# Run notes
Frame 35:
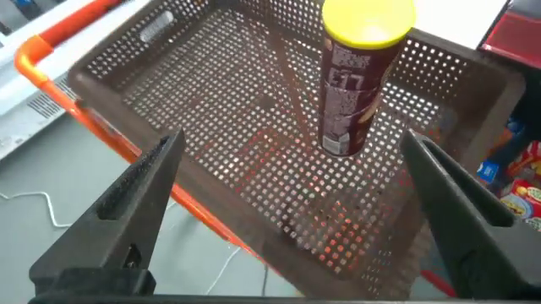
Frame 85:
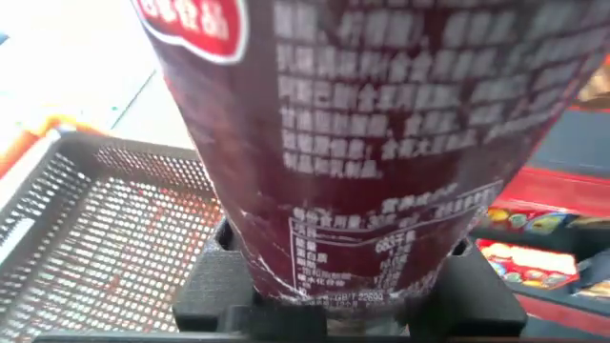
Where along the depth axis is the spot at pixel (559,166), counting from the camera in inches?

Around 10.9 in.

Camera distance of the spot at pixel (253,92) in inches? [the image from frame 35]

Its depth is about 18.4 in.

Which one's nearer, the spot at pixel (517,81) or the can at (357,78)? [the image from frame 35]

Pretty sure it's the can at (357,78).

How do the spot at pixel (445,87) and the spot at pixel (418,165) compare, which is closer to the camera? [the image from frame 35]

I'd say the spot at pixel (418,165).

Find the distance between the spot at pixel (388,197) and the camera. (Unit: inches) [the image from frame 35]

Depth: 14.9 in.

